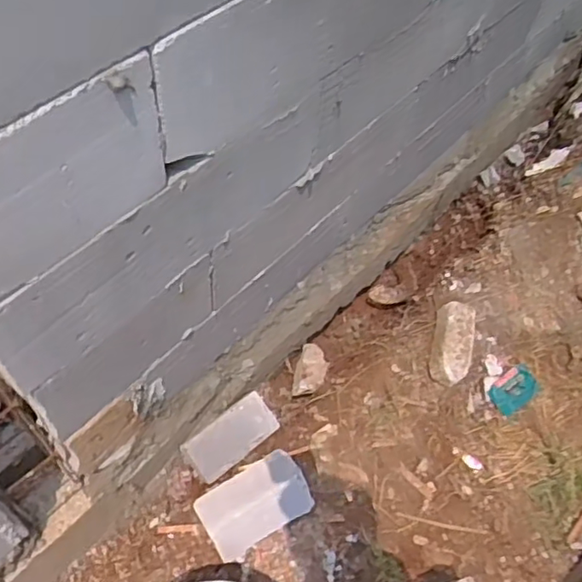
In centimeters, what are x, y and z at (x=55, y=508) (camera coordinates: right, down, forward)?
(-45.3, 41.7, 117.5)

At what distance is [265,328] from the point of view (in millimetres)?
1368

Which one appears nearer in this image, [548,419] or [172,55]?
[172,55]

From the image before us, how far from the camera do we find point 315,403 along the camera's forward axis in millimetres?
1366

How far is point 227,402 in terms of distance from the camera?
1.37 m

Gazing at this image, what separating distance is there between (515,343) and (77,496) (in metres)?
1.00

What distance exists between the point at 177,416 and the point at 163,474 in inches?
5.89

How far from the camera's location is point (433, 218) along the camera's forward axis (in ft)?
5.73

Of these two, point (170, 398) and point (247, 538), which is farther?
point (170, 398)

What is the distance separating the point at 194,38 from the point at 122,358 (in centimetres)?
51.6

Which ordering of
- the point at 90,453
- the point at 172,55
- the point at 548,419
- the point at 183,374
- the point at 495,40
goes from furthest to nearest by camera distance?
1. the point at 495,40
2. the point at 548,419
3. the point at 183,374
4. the point at 90,453
5. the point at 172,55

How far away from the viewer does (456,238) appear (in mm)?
1778

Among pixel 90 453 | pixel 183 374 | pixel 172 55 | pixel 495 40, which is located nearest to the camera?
pixel 172 55

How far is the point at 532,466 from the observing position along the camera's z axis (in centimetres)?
127.8

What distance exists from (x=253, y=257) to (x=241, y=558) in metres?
0.57

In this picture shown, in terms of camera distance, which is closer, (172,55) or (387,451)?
(172,55)

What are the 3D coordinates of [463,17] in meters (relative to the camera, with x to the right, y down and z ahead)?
(0.343, -0.543, 1.216)

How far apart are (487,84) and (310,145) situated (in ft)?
2.67

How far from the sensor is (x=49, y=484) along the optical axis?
119.2 centimetres

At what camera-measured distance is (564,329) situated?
1.44 m

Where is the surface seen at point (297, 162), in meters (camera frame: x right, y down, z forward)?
(0.011, -0.216, 1.029)

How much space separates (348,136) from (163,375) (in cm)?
56.0

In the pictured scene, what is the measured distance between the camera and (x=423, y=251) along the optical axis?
5.785ft
